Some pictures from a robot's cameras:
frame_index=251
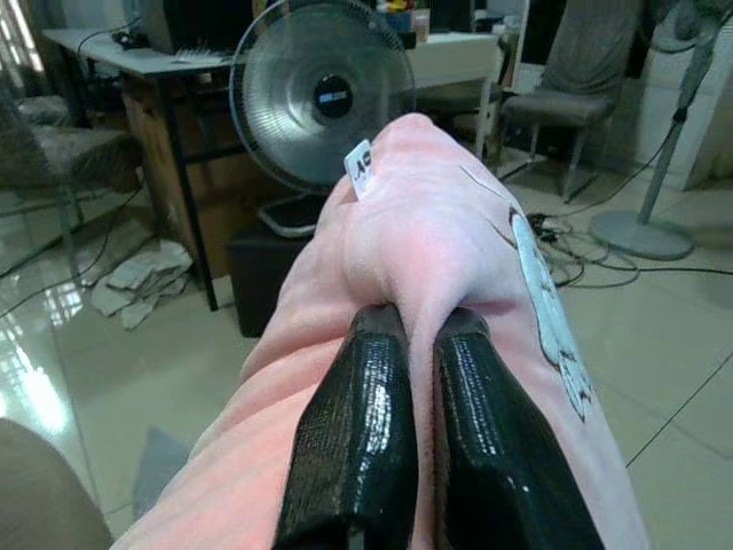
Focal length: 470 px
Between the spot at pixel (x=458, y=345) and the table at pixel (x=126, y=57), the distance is 139.6 cm.
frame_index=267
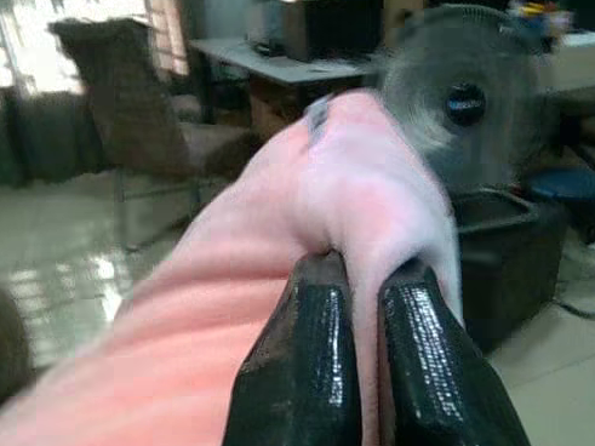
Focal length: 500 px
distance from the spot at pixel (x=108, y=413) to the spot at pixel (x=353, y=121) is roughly 10.2 cm
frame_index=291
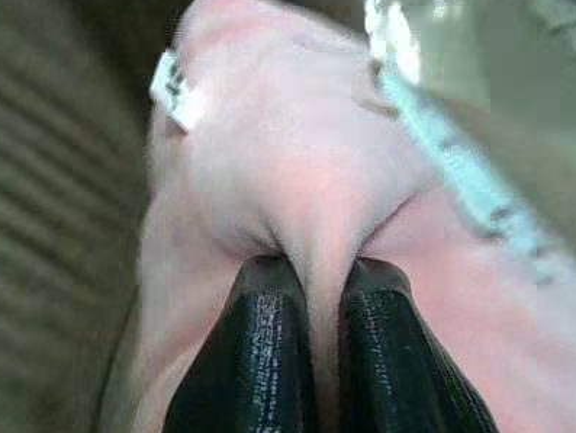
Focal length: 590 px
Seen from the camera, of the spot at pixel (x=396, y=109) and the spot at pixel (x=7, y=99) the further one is the spot at pixel (x=7, y=99).
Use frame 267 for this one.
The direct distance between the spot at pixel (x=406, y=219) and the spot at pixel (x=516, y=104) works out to 113.5 cm.
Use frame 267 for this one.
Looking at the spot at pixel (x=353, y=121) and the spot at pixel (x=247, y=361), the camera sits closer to the spot at pixel (x=247, y=361).
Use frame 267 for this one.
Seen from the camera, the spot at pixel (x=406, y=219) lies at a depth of 8.5 cm.
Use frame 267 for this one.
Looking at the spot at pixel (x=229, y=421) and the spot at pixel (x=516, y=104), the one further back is the spot at pixel (x=516, y=104).
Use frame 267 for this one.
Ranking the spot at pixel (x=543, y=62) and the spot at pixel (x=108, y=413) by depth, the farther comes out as the spot at pixel (x=543, y=62).
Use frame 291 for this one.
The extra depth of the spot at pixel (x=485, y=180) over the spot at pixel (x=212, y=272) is 2.5 cm.
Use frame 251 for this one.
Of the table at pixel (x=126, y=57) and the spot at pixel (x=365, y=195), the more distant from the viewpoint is the table at pixel (x=126, y=57).
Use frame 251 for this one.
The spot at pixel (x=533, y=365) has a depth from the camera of 11.7 cm.
